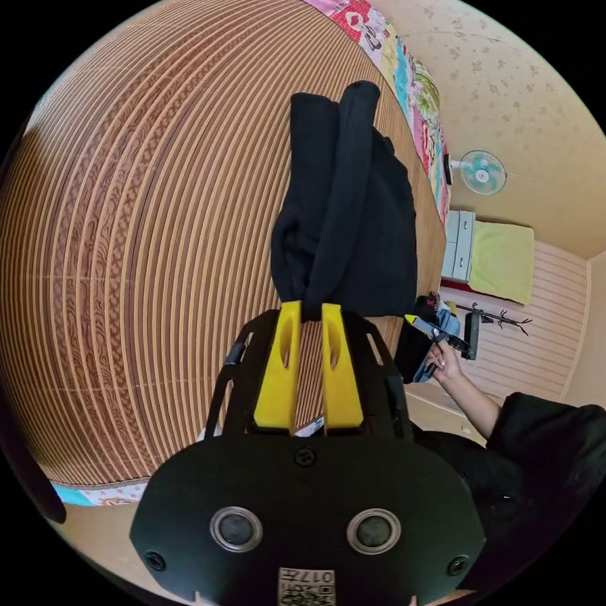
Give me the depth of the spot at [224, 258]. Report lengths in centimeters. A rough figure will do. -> 15 centimeters
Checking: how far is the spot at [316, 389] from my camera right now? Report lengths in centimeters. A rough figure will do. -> 28 centimeters
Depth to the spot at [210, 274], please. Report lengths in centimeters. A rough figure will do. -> 15 centimeters
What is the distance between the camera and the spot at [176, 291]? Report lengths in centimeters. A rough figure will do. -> 13 centimeters
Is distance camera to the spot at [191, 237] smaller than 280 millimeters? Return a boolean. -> true
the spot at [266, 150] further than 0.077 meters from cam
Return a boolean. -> true
